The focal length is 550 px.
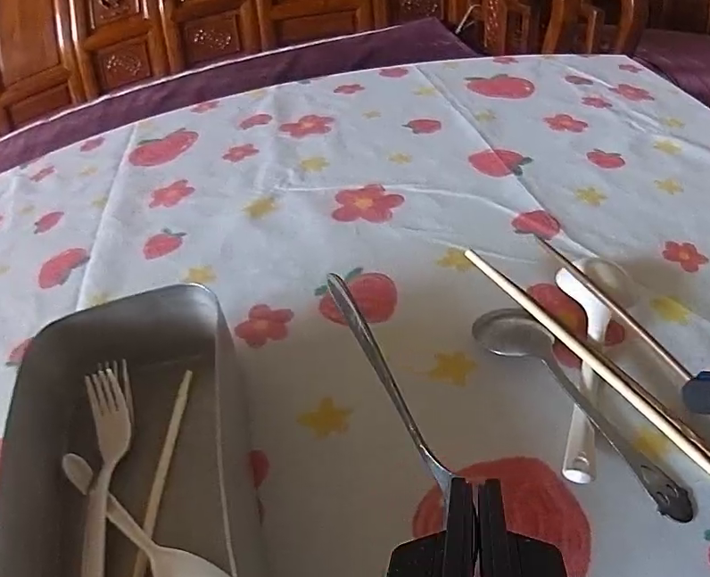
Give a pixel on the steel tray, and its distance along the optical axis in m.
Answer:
(31, 466), 0.239 m

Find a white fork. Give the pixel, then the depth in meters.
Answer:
(107, 457), 0.264 meters

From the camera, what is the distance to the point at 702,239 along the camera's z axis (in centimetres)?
35.7

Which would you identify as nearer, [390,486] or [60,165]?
[390,486]

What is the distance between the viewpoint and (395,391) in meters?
0.285

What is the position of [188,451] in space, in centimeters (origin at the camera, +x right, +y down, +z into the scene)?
(-9.0, 8.2, 27.1)

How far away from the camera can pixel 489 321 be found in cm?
31.4

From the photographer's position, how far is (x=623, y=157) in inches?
17.87

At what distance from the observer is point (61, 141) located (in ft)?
3.207

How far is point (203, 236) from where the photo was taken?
1.377ft

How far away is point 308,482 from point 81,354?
0.155m

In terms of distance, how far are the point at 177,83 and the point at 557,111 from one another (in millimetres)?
866

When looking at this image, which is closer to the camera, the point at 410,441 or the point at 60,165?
the point at 410,441

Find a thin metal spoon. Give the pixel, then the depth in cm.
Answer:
[379,368], 29.8 cm

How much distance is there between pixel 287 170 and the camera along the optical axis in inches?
18.91

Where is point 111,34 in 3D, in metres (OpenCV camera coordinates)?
(-0.607, -0.608, 1.120)

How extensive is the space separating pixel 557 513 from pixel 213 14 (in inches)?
49.88

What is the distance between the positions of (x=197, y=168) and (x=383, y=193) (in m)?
0.199

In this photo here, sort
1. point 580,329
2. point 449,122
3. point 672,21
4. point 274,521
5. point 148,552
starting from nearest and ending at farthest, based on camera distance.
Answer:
point 148,552 → point 274,521 → point 580,329 → point 449,122 → point 672,21

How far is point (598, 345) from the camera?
0.280m
